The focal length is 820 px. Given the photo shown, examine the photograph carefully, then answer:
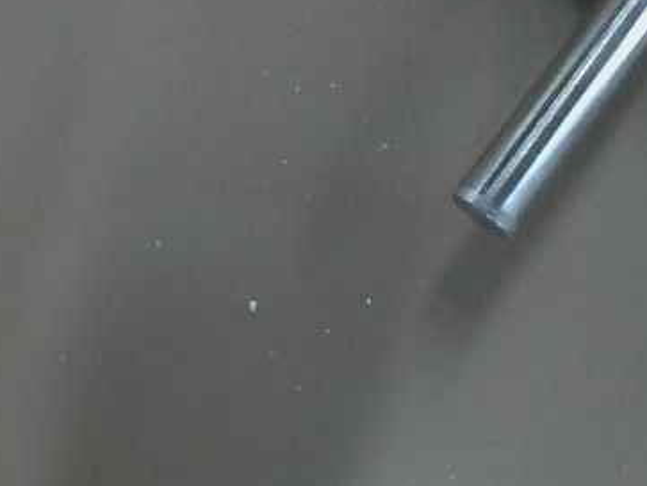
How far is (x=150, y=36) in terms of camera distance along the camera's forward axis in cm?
27.2

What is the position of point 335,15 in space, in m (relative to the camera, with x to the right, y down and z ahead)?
(0.004, -0.073, 0.263)

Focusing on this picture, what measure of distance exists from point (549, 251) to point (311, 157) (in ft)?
0.269

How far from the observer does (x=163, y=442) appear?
27.4cm

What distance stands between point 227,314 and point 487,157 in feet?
0.351

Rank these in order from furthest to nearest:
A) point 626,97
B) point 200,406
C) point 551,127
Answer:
point 200,406 > point 626,97 > point 551,127

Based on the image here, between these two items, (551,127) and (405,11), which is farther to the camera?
(405,11)

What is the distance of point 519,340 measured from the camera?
257 mm

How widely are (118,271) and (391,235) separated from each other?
8.9 centimetres

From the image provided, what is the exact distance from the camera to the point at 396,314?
0.861 ft

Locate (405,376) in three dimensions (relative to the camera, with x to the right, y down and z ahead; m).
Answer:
(0.026, 0.042, 0.262)

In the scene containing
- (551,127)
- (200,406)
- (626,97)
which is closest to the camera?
(551,127)

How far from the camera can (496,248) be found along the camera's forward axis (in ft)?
0.844

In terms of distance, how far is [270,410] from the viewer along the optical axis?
0.883ft

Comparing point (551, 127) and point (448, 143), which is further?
point (448, 143)

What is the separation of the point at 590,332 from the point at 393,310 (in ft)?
0.206

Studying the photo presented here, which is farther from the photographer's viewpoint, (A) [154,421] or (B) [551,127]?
(A) [154,421]

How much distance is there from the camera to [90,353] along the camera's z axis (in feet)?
0.910

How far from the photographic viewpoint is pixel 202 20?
0.270 metres

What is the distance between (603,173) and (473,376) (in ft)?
0.250

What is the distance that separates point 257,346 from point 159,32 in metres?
0.106

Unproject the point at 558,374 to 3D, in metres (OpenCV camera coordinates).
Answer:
(0.074, 0.042, 0.255)

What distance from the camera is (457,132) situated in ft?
0.848
